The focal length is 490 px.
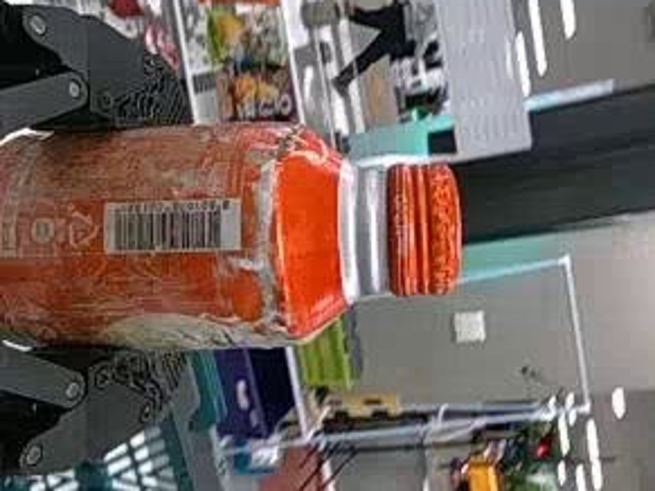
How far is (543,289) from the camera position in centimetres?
198.5

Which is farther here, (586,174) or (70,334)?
(586,174)

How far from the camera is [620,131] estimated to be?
119.3 centimetres

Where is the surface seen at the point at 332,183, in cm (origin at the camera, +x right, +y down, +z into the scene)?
(0.1, -1.7, 13.1)

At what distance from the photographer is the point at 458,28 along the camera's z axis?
126.7 centimetres

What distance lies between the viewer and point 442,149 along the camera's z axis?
1370 millimetres

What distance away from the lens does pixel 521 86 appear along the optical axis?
124.3 centimetres

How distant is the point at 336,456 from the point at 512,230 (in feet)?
7.90

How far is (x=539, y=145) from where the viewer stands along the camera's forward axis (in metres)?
1.26

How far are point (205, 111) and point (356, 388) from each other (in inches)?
58.00

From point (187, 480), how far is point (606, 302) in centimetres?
194.5

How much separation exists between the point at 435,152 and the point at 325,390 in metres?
1.20

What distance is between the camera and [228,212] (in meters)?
0.12

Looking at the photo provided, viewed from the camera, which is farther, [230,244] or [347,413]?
[347,413]

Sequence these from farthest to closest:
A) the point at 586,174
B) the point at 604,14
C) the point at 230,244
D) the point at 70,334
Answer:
the point at 604,14, the point at 586,174, the point at 70,334, the point at 230,244

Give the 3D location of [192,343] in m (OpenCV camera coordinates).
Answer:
(-0.037, 0.027, 0.140)

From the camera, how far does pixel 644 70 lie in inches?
132.36

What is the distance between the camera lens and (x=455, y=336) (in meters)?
2.12

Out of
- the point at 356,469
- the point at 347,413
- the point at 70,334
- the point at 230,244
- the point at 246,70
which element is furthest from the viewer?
the point at 356,469

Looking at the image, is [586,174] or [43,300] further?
[586,174]

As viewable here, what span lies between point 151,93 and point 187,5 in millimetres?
1363

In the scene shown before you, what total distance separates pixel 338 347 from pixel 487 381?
2.325 ft

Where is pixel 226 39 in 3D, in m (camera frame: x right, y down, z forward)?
(-0.276, -0.568, 1.360)
